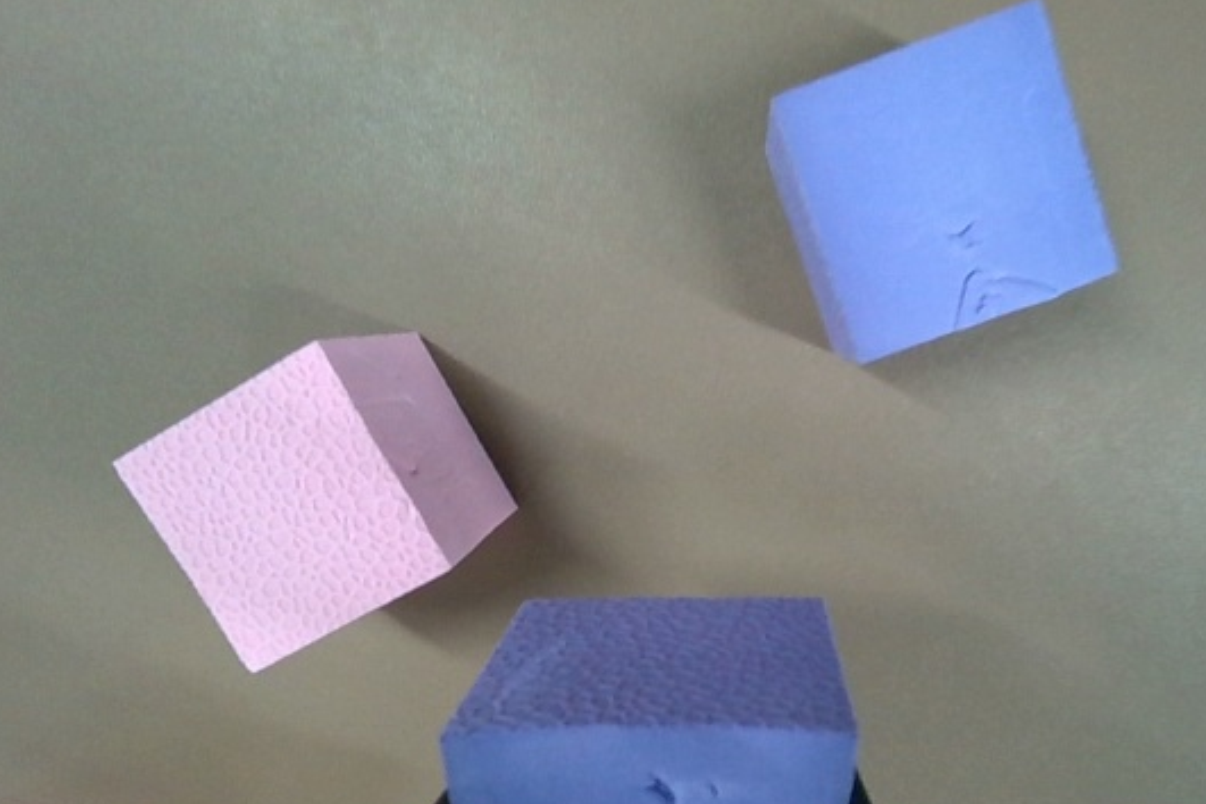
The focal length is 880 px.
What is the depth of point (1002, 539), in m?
0.264
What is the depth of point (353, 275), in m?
0.257
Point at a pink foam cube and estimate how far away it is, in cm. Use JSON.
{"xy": [316, 498], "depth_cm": 20.5}
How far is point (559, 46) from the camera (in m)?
0.243
